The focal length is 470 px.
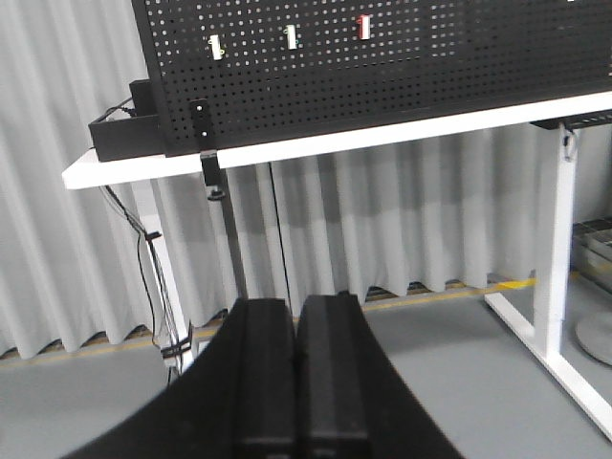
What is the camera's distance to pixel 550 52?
2.857ft

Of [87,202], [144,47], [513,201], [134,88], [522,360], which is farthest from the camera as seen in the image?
[513,201]

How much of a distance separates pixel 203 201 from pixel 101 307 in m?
0.530

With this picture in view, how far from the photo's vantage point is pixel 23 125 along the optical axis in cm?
152.5

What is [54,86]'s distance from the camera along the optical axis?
4.869 feet

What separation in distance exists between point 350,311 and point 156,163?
788 mm

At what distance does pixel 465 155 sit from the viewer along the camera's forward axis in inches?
64.63

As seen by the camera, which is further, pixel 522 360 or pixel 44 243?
pixel 44 243

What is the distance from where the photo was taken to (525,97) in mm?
891

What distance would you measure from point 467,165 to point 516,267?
0.480 metres

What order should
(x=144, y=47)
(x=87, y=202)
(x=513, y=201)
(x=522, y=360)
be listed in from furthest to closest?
(x=513, y=201)
(x=87, y=202)
(x=522, y=360)
(x=144, y=47)

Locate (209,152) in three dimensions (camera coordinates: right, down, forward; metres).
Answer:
(-0.153, -0.100, 0.841)

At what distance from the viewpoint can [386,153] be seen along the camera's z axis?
1.598 metres

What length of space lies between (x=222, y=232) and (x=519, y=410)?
1032mm

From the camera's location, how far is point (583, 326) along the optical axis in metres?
1.517

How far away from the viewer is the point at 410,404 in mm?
75

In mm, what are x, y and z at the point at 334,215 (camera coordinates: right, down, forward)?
(140, 25, 1689)

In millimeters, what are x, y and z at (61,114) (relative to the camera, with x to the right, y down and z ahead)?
(-744, -301, 1511)

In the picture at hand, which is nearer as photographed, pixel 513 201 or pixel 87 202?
pixel 87 202

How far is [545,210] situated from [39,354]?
1766 mm

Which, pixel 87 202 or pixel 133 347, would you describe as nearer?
pixel 87 202

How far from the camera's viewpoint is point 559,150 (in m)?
1.173

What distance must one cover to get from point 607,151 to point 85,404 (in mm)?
2095
